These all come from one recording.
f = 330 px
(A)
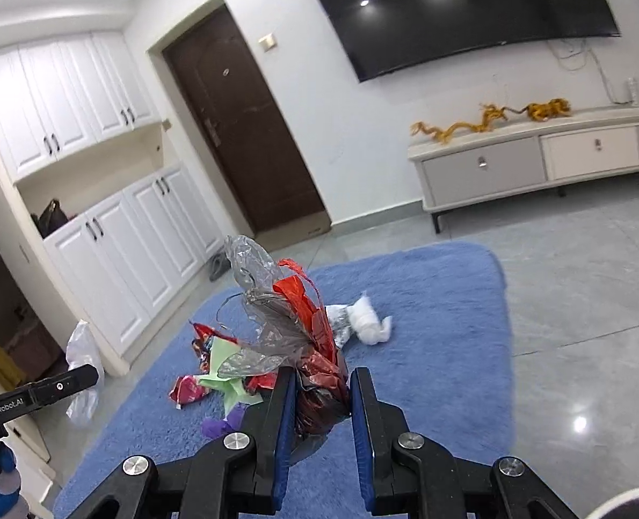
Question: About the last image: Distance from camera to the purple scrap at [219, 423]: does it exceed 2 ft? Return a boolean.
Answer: false

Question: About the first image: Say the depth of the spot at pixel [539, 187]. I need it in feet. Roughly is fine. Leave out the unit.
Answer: 4

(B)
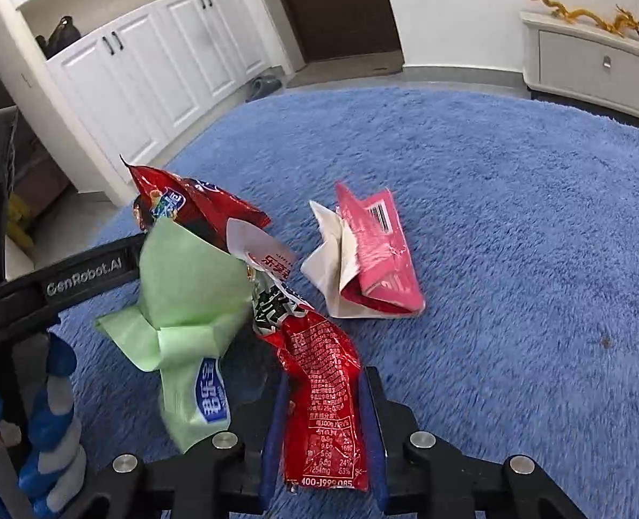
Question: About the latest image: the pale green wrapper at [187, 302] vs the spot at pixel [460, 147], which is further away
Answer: spot at pixel [460, 147]

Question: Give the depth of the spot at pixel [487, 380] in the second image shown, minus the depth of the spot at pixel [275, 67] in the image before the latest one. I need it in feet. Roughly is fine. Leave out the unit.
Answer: -5

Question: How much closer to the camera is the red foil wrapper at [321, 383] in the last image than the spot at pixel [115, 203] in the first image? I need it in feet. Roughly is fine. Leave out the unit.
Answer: 6

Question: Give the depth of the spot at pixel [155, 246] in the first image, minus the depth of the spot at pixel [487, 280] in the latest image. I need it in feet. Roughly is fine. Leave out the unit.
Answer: 7

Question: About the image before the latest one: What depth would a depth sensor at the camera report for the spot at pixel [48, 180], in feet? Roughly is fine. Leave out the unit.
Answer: 5

